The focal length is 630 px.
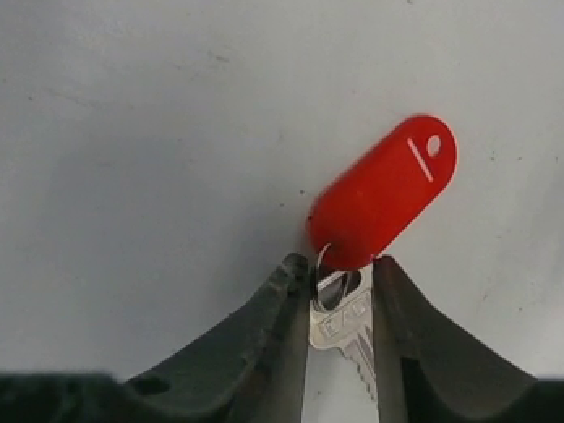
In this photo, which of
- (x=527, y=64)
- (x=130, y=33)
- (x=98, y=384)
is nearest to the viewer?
(x=98, y=384)

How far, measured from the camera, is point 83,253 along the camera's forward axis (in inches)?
5.10

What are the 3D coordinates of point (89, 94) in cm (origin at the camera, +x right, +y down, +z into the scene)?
(-3.6, -2.2, 12.3)

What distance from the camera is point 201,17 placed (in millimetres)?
129

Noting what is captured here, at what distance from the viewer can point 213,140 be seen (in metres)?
0.136

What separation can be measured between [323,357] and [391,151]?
0.055m

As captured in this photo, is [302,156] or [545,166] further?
[545,166]

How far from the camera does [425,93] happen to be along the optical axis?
15.9 cm

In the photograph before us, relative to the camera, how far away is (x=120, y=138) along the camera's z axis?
127 millimetres

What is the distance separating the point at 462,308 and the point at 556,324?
0.154 feet

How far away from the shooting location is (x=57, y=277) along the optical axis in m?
0.128

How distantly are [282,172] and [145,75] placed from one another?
0.123 feet

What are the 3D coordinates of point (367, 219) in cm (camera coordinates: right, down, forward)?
(2.1, 0.2, 15.5)

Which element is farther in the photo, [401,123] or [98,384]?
[401,123]

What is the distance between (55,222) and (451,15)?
10.6cm

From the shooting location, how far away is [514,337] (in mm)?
197

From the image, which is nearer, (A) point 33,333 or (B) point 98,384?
(B) point 98,384

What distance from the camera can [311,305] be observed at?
155 millimetres

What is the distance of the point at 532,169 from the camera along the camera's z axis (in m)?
0.184

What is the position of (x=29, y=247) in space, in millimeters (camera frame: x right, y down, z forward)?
(-47, 7, 125)

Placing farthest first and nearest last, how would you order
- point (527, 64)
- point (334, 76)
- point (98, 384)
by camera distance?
point (527, 64)
point (334, 76)
point (98, 384)

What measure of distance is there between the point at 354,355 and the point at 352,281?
0.072 feet
